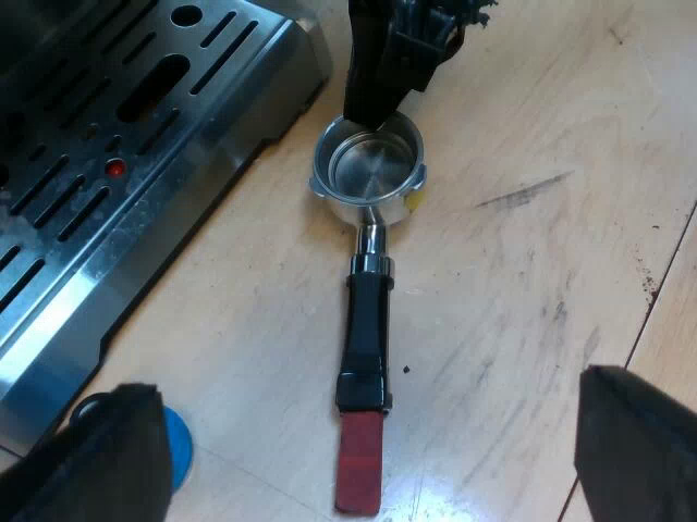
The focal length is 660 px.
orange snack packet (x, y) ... no orange snack packet visible
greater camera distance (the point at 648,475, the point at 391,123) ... point at 391,123
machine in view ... true
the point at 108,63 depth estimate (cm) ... 38.4
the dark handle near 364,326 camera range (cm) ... 33.9
